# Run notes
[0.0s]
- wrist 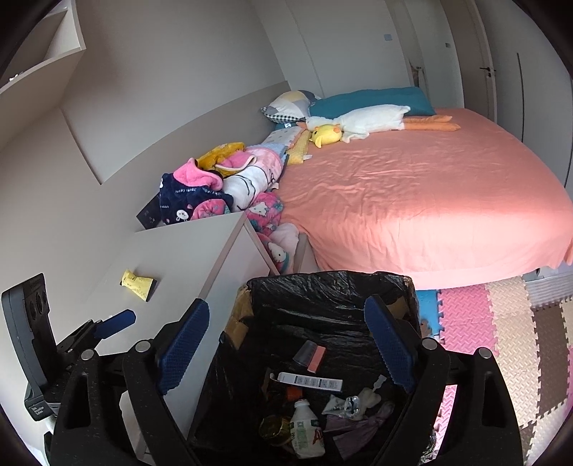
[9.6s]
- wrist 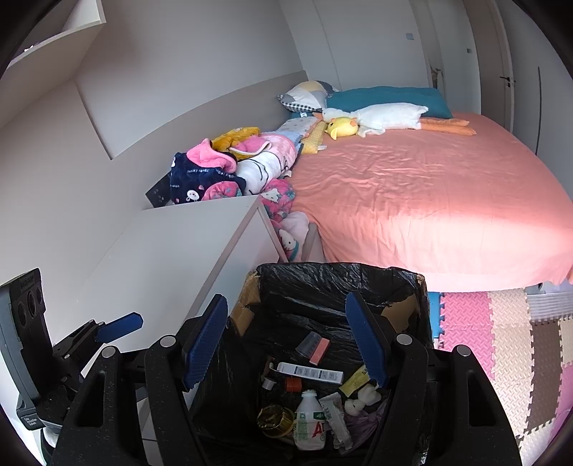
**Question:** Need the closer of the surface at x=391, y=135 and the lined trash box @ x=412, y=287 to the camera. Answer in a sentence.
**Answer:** In this photo, of the surface at x=391, y=135 and the lined trash box @ x=412, y=287, the one closer to the camera is the lined trash box @ x=412, y=287.

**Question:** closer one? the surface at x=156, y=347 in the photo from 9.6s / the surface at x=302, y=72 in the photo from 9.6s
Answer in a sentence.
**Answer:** From the camera's viewpoint, the closer of the surface at x=156, y=347 in the photo from 9.6s and the surface at x=302, y=72 in the photo from 9.6s is the surface at x=156, y=347 in the photo from 9.6s.

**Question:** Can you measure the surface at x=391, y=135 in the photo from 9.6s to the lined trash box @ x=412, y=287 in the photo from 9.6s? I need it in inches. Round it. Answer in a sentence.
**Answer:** The distance from the surface at x=391, y=135 in the photo from 9.6s to the lined trash box @ x=412, y=287 in the photo from 9.6s is 47 inches.

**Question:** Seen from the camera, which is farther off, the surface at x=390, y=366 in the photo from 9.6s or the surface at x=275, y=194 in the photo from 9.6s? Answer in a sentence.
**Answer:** Given the surface at x=390, y=366 in the photo from 9.6s and the surface at x=275, y=194 in the photo from 9.6s, the farther one from the lens is the surface at x=275, y=194 in the photo from 9.6s.

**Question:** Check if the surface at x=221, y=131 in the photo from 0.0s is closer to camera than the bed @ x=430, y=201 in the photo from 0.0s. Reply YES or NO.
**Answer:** NO

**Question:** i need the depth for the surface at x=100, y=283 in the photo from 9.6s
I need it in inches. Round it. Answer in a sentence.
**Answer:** The surface at x=100, y=283 in the photo from 9.6s sits 16 inches from the camera.

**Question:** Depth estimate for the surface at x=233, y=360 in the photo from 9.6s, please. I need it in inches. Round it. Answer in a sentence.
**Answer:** The estimated depth of the surface at x=233, y=360 in the photo from 9.6s from the camera is 14 inches.

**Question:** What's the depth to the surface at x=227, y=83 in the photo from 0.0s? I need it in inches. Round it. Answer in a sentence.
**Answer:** Measured from the camera, the surface at x=227, y=83 in the photo from 0.0s is 46 inches away.

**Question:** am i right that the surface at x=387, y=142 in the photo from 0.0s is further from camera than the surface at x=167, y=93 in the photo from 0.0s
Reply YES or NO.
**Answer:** YES

